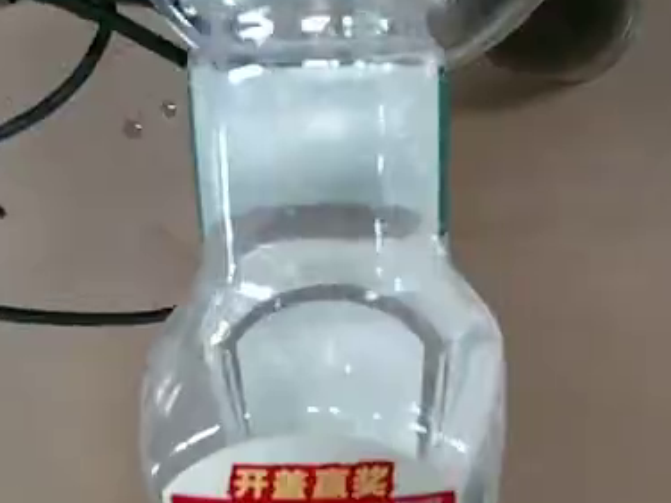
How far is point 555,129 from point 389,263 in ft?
1.378

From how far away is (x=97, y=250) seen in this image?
70.6 cm

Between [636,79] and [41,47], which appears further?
[41,47]

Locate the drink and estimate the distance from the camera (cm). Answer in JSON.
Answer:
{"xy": [327, 355], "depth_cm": 9.9}

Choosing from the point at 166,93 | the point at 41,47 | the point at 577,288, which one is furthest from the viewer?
the point at 41,47

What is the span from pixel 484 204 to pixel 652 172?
0.401 ft

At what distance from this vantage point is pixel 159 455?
3.98 inches

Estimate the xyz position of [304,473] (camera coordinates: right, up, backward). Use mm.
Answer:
(-4, -30, -95)

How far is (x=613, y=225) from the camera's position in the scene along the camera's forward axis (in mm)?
482

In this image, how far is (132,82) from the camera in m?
0.642

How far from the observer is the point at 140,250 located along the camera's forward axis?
2.237 ft

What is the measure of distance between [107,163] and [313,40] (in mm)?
613

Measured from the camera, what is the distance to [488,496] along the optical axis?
4.00 inches

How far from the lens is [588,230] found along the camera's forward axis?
0.490 meters

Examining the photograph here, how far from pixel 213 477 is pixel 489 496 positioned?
0.041 meters

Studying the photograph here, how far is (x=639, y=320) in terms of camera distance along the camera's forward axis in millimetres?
487

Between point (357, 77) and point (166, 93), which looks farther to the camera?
point (166, 93)

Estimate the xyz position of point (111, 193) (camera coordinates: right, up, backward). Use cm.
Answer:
(-21.4, 5.6, -68.2)
